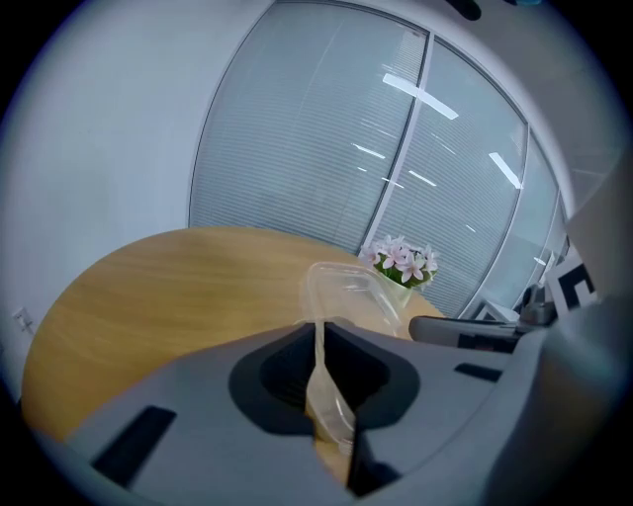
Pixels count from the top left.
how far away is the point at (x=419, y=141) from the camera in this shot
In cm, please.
56.3 cm
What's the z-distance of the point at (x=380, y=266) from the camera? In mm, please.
390 mm
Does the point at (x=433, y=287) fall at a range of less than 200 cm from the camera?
Yes
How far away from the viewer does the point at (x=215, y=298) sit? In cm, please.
22.7 cm
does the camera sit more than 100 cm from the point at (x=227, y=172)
No
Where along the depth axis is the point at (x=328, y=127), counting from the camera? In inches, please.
22.8 in
